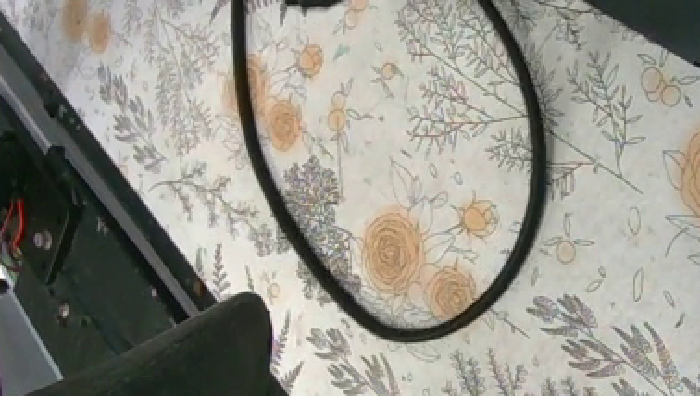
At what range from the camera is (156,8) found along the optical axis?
548mm

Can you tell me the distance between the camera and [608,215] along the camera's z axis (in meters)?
0.304

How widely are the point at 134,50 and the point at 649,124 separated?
1.245 feet

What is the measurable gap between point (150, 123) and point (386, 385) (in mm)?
255

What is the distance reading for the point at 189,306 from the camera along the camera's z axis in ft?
1.695

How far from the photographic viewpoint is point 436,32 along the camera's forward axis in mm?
374

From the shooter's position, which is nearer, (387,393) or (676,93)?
(676,93)

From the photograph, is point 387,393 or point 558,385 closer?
point 558,385

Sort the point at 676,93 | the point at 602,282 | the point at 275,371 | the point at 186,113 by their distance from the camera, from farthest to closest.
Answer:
the point at 186,113, the point at 275,371, the point at 602,282, the point at 676,93

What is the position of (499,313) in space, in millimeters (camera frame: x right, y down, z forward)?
(65, 50, 343)

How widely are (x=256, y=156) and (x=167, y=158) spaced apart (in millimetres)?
93

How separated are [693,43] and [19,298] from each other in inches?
22.45

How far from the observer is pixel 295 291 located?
1.450ft

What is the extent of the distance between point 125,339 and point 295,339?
0.169 m

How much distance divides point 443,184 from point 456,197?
0.40 inches

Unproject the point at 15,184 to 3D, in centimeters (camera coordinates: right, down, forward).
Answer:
(-24.5, -1.0, 65.6)

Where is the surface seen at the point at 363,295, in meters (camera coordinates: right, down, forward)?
(0.008, 0.048, 0.404)

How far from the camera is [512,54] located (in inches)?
13.24

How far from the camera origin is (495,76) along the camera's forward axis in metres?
0.348

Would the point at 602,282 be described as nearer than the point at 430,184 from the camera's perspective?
Yes

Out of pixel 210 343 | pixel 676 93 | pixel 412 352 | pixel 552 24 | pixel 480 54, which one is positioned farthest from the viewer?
pixel 412 352

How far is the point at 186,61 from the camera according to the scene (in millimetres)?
521

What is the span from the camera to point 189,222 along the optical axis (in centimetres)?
51.5
